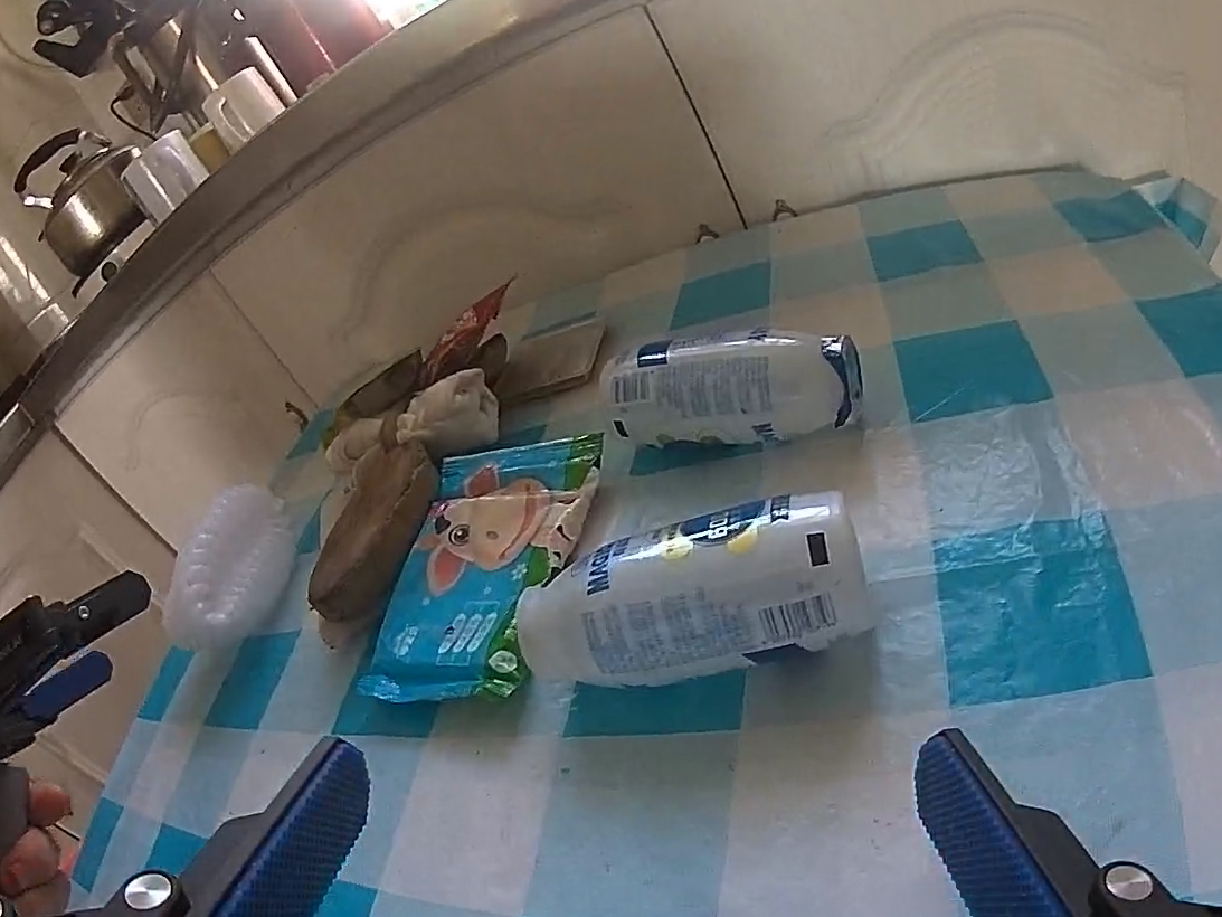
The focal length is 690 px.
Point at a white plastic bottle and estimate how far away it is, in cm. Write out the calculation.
Location: (727, 589)
Edges: (672, 525), (707, 673)
Size in the image = sqrt((707 - 672)^2 + (673 - 525)^2) = 152 px
Actual size ≈ 3.9 cm
Depth = focal length * actual size / size in the image = 690 * 3.9 / 152 = 17.7 cm
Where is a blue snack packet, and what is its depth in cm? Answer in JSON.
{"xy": [503, 523], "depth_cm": 26.0}
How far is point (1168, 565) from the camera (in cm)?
15.0
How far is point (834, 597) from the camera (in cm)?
15.9
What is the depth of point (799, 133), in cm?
35.5
